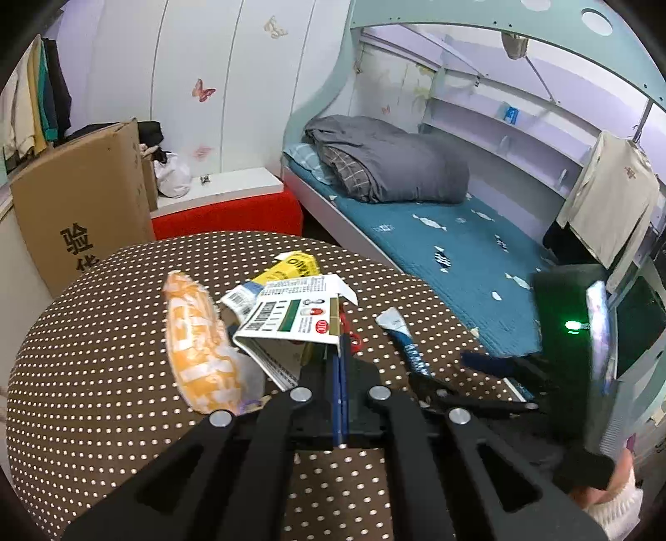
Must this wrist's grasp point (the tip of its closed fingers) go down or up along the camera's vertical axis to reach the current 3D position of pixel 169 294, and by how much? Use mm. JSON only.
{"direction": "up", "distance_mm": 22}

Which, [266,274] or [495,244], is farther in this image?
[495,244]

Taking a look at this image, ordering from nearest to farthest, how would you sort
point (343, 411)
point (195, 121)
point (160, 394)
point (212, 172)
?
point (343, 411), point (160, 394), point (195, 121), point (212, 172)

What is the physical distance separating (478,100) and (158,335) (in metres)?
2.126

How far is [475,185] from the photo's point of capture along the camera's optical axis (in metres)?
1.605

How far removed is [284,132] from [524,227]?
1.665 metres

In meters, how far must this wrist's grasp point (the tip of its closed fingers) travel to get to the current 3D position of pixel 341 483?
0.111

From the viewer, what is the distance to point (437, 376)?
21.9 cm

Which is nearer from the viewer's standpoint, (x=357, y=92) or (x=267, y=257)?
(x=267, y=257)

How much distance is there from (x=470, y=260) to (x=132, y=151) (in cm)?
131.0

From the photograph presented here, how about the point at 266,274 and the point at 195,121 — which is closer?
the point at 266,274

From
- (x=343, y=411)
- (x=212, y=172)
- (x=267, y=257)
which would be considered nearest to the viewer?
(x=343, y=411)

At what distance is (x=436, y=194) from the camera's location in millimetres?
1271

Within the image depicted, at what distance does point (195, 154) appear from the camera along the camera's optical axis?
44.30 inches

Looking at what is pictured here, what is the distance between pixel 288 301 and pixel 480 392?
0.692ft

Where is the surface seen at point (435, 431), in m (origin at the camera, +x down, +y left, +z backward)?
(0.047, -0.031, -0.064)

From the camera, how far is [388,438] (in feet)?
0.203

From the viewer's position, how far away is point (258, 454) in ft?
0.167

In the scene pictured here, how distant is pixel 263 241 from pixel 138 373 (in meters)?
0.225

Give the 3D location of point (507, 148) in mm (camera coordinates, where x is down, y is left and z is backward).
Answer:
(-867, -1150, -1261)

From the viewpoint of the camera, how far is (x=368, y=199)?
1.113 meters

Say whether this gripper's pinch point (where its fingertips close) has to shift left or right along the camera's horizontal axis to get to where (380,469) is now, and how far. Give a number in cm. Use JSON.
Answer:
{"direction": "right", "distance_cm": 3.4}

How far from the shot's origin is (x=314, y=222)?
1.600 meters

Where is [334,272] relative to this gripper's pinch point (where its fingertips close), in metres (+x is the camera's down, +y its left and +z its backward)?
(-0.042, 0.001, -0.175)

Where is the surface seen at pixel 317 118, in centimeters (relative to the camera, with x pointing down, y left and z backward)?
(-95.9, 10.8, -132.2)

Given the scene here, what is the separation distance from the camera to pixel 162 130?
925 millimetres

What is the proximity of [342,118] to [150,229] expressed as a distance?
117.7 centimetres
